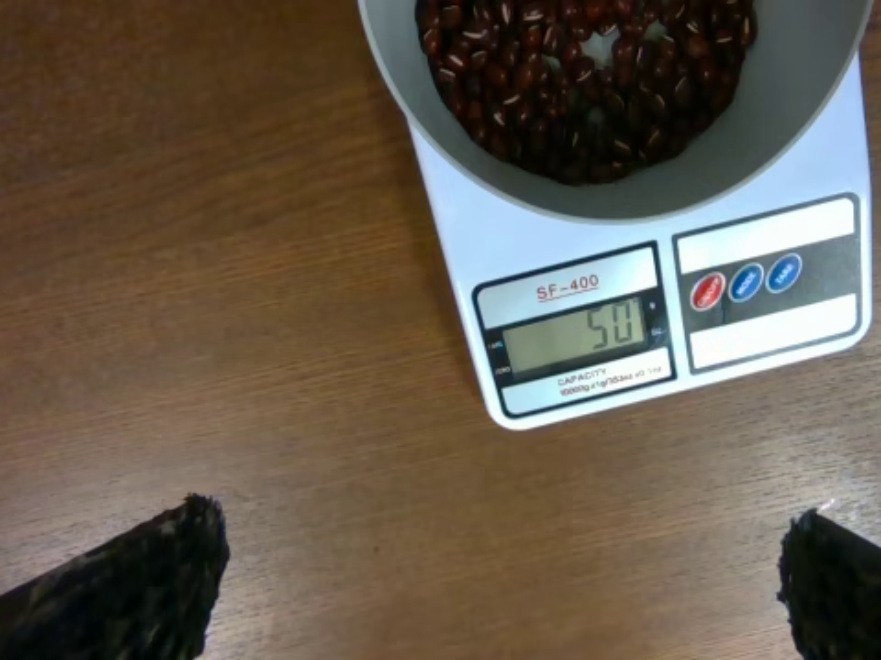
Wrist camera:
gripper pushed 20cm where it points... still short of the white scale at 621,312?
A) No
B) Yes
A) No
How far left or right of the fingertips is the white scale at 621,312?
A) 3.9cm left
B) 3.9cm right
B) 3.9cm right
